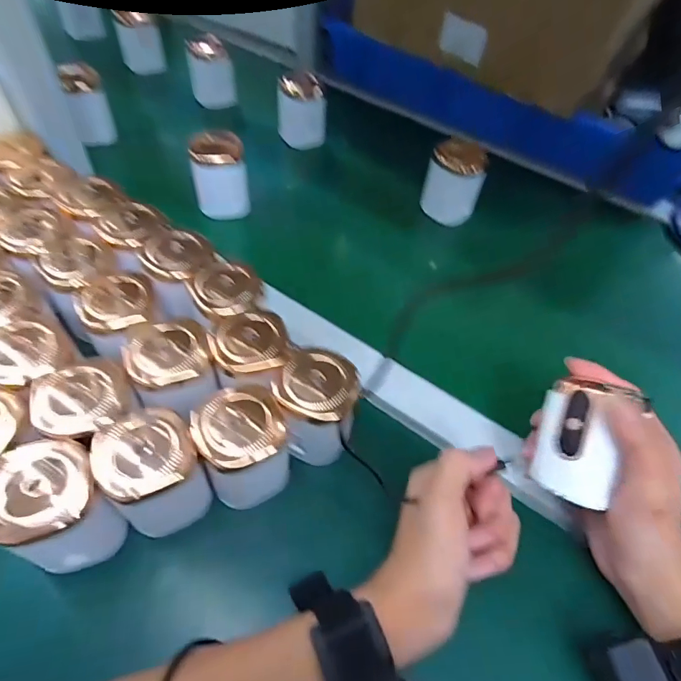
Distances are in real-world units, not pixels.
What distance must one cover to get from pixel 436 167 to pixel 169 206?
1.079 feet

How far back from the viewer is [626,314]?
0.610 meters

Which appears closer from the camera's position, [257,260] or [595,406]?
[595,406]

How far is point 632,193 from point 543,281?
0.492 ft

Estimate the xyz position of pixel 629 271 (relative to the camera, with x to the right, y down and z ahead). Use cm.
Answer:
(37.6, -9.0, 59.5)

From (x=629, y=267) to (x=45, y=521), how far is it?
0.666 metres

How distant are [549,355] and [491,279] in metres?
0.140

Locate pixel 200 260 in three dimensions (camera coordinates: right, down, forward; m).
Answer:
(-0.116, -0.066, 0.380)

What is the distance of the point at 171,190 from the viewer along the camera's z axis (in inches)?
23.00

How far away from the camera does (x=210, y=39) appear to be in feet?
2.137

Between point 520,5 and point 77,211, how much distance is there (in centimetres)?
58.0

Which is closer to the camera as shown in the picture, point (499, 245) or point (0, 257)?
point (0, 257)

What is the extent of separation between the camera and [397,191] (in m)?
0.670

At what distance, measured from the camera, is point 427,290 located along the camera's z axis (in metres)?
0.709

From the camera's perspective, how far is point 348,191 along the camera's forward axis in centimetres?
66.8

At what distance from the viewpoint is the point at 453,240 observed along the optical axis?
680mm

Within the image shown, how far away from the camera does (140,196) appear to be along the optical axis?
0.564 meters

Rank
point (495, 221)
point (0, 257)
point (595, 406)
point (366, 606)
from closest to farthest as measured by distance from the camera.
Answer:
point (366, 606)
point (595, 406)
point (0, 257)
point (495, 221)

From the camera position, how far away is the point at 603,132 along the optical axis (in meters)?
0.573

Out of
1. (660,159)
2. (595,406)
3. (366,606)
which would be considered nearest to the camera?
(366,606)

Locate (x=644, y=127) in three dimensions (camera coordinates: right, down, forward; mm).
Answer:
(362, -254, 545)

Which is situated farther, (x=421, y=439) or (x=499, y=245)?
(x=499, y=245)

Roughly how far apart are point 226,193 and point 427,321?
0.368 meters
